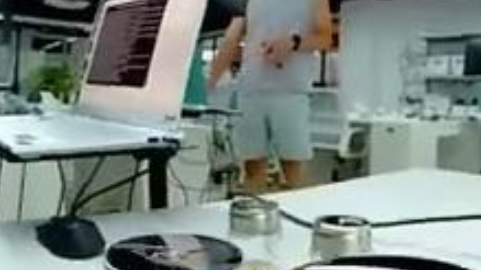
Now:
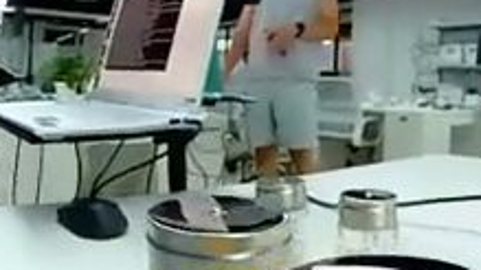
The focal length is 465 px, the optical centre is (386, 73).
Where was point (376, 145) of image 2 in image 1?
[363, 157]
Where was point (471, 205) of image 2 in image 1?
[449, 225]
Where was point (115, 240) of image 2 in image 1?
[92, 259]
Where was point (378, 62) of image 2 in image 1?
[365, 73]
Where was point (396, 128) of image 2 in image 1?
[383, 139]
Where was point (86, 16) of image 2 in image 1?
[74, 25]
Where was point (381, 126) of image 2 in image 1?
[367, 137]
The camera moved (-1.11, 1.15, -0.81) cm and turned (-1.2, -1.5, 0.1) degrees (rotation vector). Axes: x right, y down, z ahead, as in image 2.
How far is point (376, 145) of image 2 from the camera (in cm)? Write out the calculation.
In image 1: (363, 157)
Lens distortion: small
With the camera's turn undone = (363, 157) rotated by (1.2, 1.5, -0.1) degrees = (375, 147)
Shift in y = 147 - 145 = 2 px, too small to triangulate
Depth ≈ 385.2 cm
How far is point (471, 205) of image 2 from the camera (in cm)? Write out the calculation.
In image 1: (449, 225)
Lens distortion: too large to triangulate
Depth ≈ 66.6 cm
